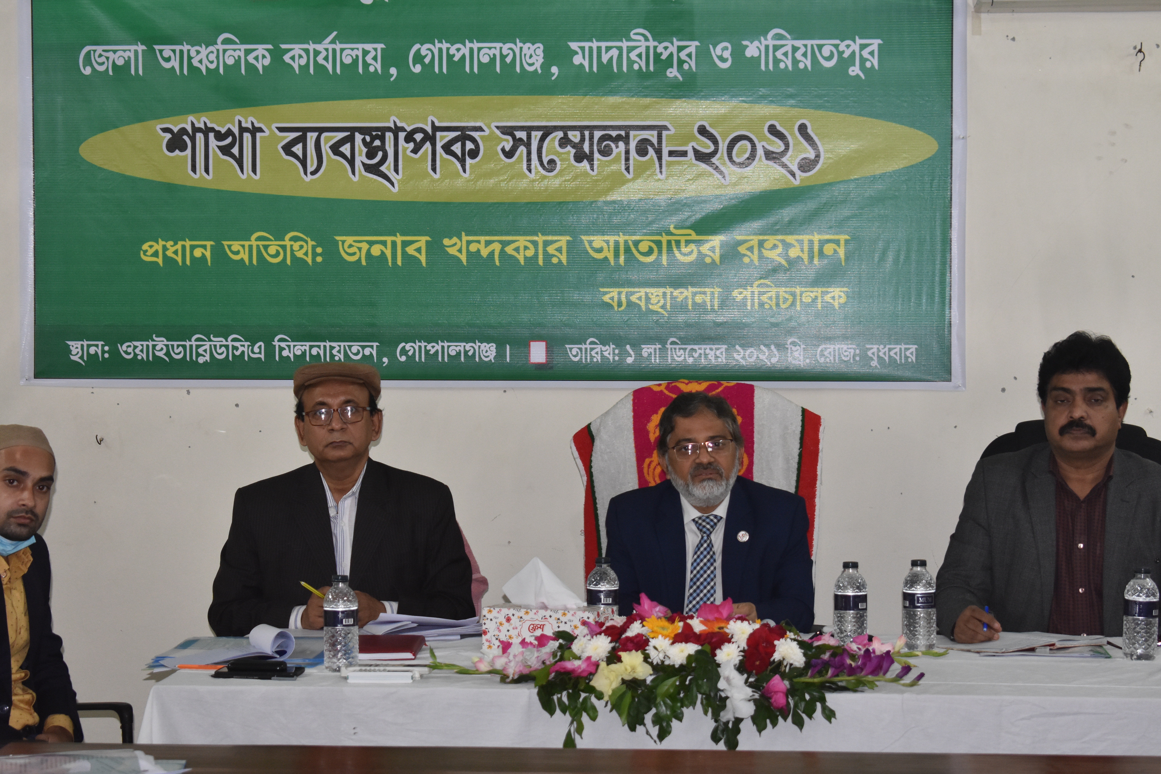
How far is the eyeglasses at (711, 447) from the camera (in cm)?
554.0
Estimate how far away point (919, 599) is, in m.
5.337
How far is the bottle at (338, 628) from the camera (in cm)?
507.0
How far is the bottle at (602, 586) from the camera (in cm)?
546.0
